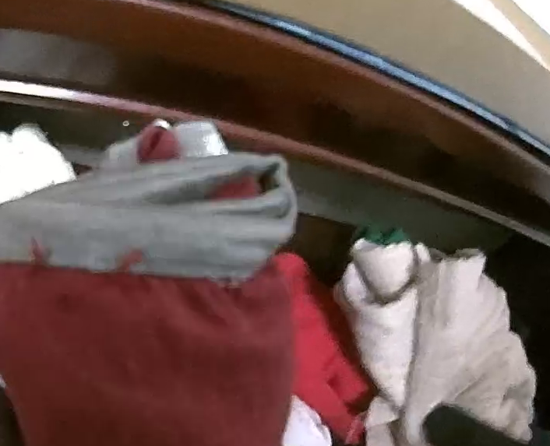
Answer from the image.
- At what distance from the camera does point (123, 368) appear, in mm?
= 67
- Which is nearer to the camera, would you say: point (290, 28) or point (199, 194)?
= point (199, 194)
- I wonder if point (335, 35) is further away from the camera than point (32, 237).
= yes
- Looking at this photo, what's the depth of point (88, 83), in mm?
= 156
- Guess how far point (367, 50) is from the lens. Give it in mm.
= 155
